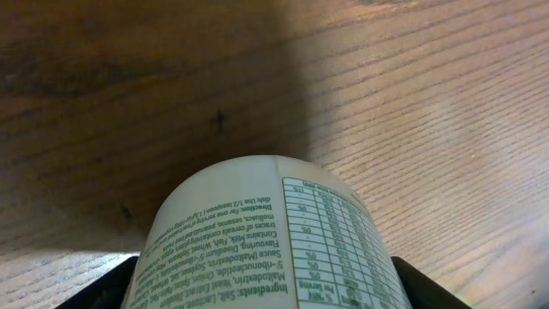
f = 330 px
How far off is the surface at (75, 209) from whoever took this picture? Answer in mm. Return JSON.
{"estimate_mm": 85}

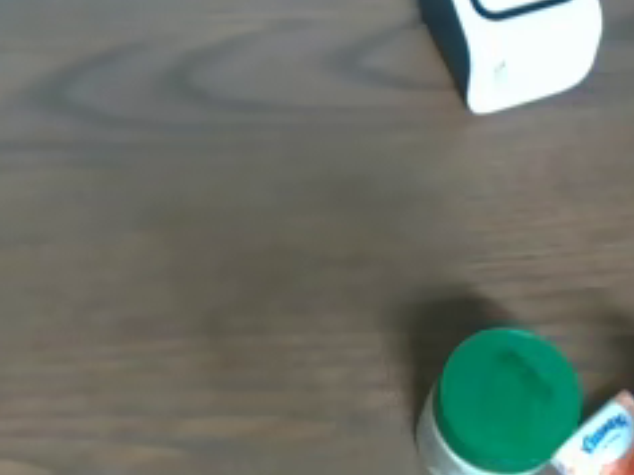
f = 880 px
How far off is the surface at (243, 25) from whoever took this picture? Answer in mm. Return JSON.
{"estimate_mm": 611}

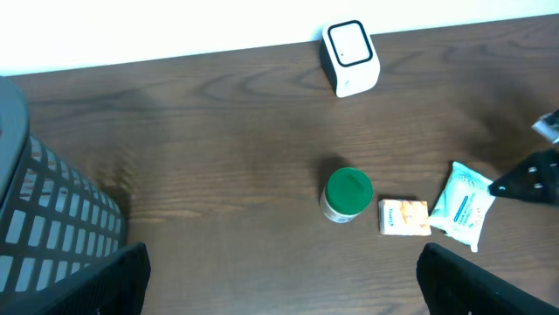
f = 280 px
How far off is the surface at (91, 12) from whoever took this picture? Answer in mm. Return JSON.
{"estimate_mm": 501}

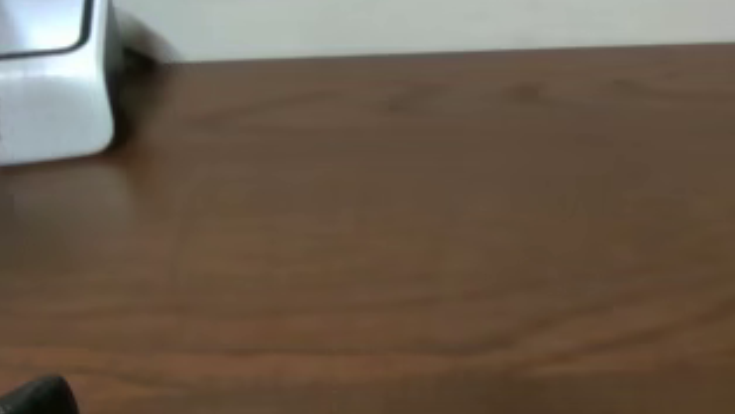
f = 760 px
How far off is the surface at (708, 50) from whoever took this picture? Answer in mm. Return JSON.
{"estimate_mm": 571}

